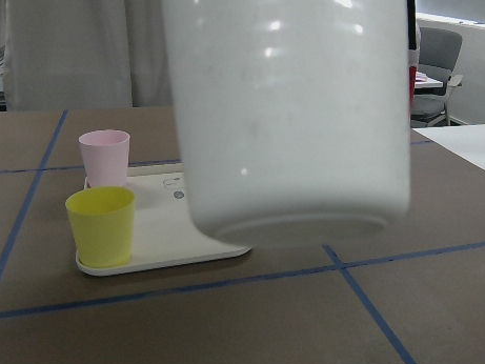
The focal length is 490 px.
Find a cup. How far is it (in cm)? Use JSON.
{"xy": [101, 213], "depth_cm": 60.0}
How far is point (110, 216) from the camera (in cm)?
55.1
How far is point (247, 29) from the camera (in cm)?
14.4
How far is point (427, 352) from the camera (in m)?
0.473
